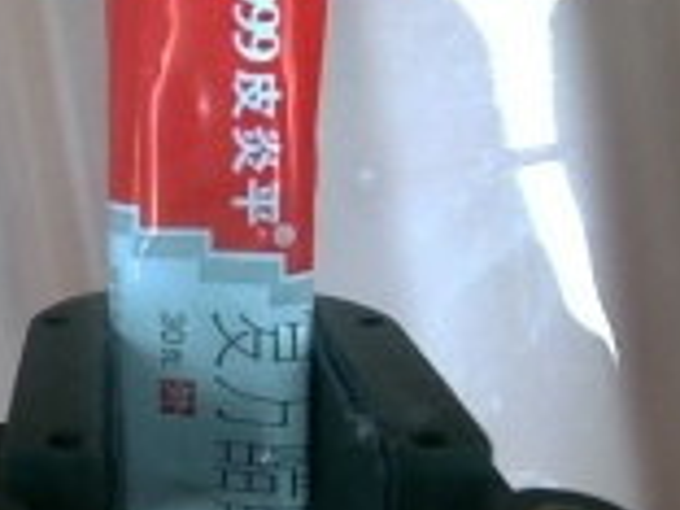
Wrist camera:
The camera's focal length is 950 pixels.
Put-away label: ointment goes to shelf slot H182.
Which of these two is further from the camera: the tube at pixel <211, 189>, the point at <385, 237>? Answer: point at <385, 237>
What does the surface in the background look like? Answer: A pale, shiny surface with bright reflections
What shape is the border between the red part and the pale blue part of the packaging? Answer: The border is stepped, like a staircase.
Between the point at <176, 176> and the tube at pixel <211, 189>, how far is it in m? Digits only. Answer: 0.004
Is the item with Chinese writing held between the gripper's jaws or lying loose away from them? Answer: It is held between the gripper's two dark jaws.
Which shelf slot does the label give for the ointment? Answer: Slot H182
